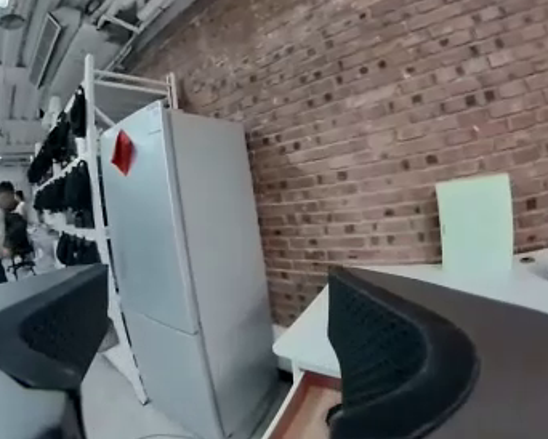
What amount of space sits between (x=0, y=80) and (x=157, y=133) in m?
3.35

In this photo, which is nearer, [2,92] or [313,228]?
[313,228]

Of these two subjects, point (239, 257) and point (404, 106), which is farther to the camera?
point (239, 257)

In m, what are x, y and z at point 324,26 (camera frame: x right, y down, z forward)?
(0.295, -0.895, 0.940)

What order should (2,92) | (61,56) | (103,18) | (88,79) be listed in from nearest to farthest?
1. (88,79)
2. (103,18)
3. (61,56)
4. (2,92)

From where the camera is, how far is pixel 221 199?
104.3 cm

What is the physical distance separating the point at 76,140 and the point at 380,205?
175.3 centimetres

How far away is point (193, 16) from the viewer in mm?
1269

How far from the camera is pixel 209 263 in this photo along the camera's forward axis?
961 millimetres

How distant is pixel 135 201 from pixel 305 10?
4.102 feet

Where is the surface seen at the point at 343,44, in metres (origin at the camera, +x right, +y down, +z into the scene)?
(0.365, -0.771, 0.932)

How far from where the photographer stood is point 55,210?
1.63m

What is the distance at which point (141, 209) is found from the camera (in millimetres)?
877

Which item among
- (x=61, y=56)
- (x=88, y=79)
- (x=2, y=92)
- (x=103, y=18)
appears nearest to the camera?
(x=88, y=79)

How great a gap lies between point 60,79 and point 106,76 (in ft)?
5.43

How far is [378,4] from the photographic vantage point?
0.80 m

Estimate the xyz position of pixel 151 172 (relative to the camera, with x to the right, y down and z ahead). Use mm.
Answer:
(-450, -160, 808)

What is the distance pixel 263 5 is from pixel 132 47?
146.3 centimetres

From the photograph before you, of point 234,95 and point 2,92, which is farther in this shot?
point 2,92

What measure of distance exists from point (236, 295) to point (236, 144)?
0.72m

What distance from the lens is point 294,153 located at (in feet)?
3.90

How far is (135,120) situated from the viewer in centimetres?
80.4

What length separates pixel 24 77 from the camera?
1671 millimetres
